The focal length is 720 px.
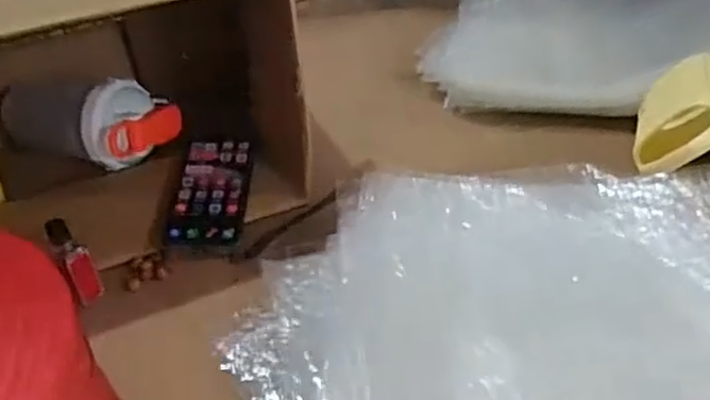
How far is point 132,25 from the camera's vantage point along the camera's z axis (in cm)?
85.1

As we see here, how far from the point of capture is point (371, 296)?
1.797ft

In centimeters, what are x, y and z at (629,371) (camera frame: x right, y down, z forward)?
(18.8, 11.7, 49.5)

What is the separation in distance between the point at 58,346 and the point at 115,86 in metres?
0.379

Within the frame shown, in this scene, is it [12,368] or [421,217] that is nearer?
[12,368]

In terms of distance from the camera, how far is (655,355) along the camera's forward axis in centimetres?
50.2

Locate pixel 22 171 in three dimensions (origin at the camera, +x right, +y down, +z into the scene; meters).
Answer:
(-0.388, -0.033, 0.846)

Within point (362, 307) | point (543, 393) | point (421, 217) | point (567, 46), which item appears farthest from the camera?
point (567, 46)

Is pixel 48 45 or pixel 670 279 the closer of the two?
pixel 670 279

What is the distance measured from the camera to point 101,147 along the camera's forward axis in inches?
29.02

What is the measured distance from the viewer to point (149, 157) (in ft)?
2.491

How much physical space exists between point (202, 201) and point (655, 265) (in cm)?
41.4

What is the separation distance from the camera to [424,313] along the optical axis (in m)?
0.538

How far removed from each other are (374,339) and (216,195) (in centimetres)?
27.4

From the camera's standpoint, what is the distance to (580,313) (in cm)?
53.8

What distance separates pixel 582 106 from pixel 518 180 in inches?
6.07

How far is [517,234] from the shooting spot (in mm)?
606

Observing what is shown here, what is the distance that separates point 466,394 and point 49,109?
620 millimetres

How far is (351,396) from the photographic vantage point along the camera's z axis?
1.581 ft

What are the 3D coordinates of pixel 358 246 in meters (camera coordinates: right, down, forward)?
(0.003, 0.038, 0.593)

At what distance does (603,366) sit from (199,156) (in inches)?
17.66

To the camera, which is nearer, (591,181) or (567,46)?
(591,181)

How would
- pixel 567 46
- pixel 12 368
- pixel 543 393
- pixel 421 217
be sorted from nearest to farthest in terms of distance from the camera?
pixel 12 368 → pixel 543 393 → pixel 421 217 → pixel 567 46
